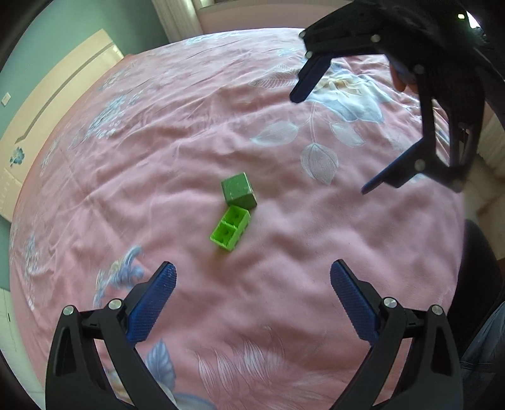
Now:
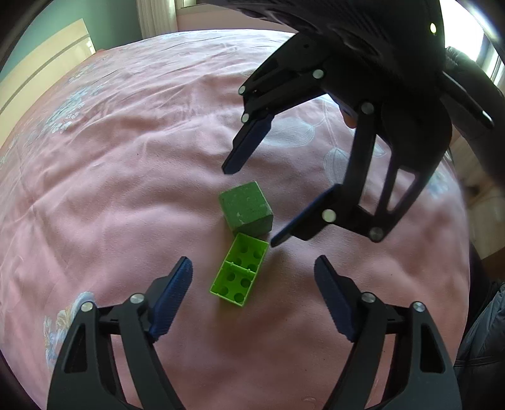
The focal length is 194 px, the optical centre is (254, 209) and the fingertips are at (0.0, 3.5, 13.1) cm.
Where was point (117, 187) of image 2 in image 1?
[159, 179]
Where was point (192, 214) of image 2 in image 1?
[207, 195]
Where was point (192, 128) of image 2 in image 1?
[210, 135]
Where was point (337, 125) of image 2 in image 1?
[319, 123]
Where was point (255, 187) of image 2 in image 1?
[243, 176]
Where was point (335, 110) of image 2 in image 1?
[322, 109]
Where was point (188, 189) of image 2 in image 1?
[205, 179]
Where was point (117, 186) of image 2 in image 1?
[159, 178]
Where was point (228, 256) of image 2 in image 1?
[223, 219]
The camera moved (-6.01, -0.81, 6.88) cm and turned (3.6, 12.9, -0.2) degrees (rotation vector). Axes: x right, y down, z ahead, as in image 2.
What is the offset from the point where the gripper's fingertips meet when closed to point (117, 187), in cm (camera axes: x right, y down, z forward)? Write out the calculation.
In image 1: (159, 179)
Lens distortion: too large to triangulate
Depth ≈ 15.3 cm
Right of the camera ≈ -13.3 cm
Down from the camera ≈ -2.2 cm
Offset = (right, down, depth) - fingertips = (-13.3, -2.2, 15.3) - (0.0, 3.5, 13.1) = (-13.3, -5.7, 2.2) cm
Between the fingers? no
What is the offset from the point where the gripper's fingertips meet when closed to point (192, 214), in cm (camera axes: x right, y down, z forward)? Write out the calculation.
In image 1: (207, 195)
Lens distortion: small
With the camera's turn undone = (207, 195) rotated by (-3.6, -12.9, 0.2) degrees = (157, 206)
Shift in x = 157 - 192 = -35 px
Pixels from centre = 157 - 254 = -97 px
Depth = (focal length · move right - pixels from centre · move ahead) / shift = (194 · (-6.01) - (-97) · 6.88) / (-35) = (-1165.94 - (-667.36)) / (-35) = -498.58 / (-35) = 14.2 cm
Right of the camera ≈ -4.7 cm
Down from the camera ≈ 0.4 cm
Offset = (right, down, depth) - fingertips = (-4.7, 0.4, 14.2) - (0.0, 3.5, 13.1) = (-4.7, -3.1, 1.1) cm
Between the fingers? no
